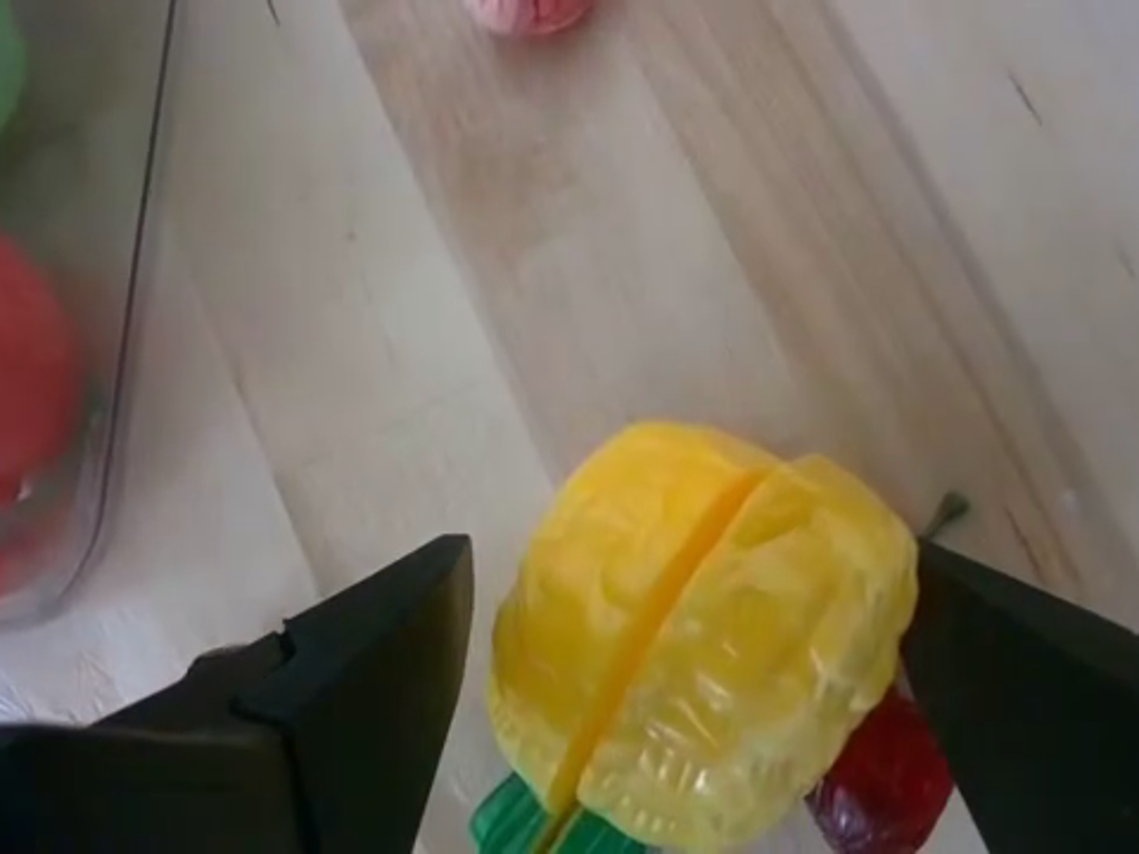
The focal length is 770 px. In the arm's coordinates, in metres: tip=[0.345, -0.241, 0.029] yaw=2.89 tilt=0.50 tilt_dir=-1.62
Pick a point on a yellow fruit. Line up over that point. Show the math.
Yellow fruit: at (701, 629)
Spot straight below the gripper: (682, 568)
Error right in the image ≈ 0.003 m
Error up in the image ≈ -0.007 m
Image right, in the arm's axes = (cos(yaw), sin(yaw)) = (cos(2.89), sin(2.89)) = (-0.969, 0.249)
Image up, in the arm's axes = (-sin(yaw), cos(yaw)) = (-0.249, -0.969)
Move = error right × image right + error up × image up = 0.003 × (-0.969, 0.249) + (-0.007) × (-0.249, -0.969) = (-0.001, 0.008) m
New position = tip + move = (0.345, -0.241) + (-0.001, 0.008) = (0.344, -0.233) m
Distance to move = √((-0.001)² + 0.008²) = 0.008 m
Lined up before the move (within 0.02 m)? 0.008 < 0.02, so yes
